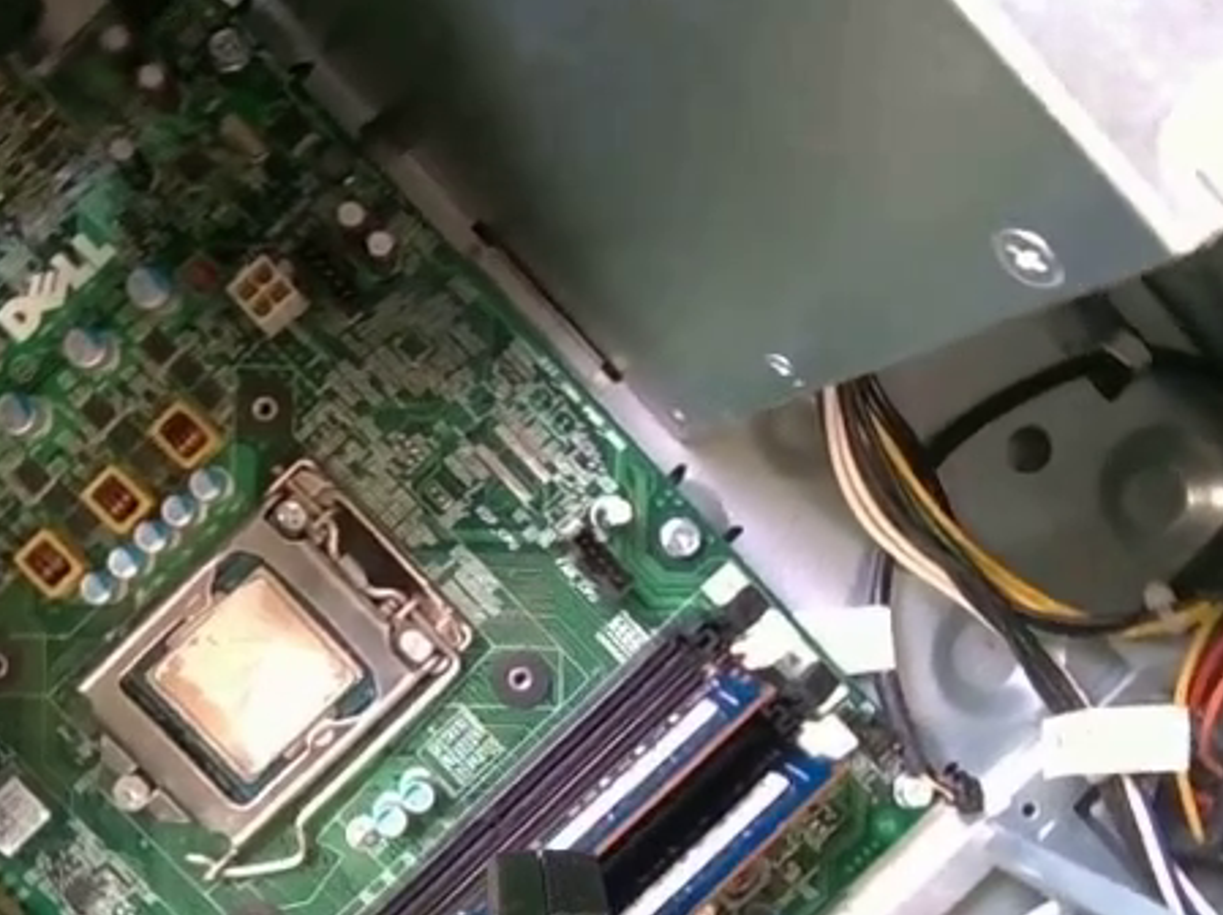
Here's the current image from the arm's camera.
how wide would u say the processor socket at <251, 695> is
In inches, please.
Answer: 2.6 inches
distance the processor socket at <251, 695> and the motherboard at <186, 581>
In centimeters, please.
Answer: 2.6 centimeters
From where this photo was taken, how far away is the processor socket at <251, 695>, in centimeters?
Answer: 21.4 centimeters
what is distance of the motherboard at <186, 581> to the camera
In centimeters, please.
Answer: 21.3 centimeters
